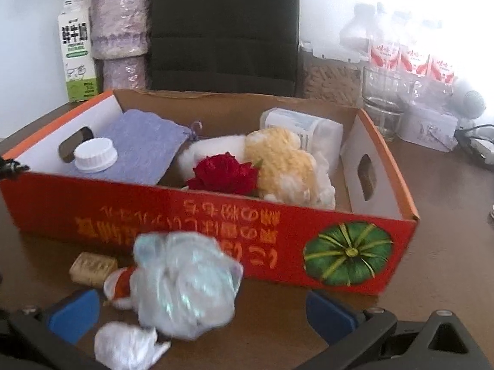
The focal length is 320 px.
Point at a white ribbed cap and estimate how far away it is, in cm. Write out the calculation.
Pixel: (95, 155)
Endpoints: (74, 165), (114, 146)
Apparent size = √((114 − 74)² + (165 − 146)²) = 44 px
Physical size ≈ 4.0 cm
Depth = focal length × physical size ÷ apparent size = 320 × 4.0 ÷ 44 = 29.1 cm
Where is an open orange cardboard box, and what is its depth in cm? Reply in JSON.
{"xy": [245, 247], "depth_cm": 20.6}
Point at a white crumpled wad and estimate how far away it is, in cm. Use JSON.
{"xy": [124, 346], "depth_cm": 16.1}
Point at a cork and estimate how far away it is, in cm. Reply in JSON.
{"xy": [93, 267], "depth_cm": 22.2}
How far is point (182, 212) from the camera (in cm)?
20.1
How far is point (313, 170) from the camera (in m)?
0.254
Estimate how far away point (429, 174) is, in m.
0.356
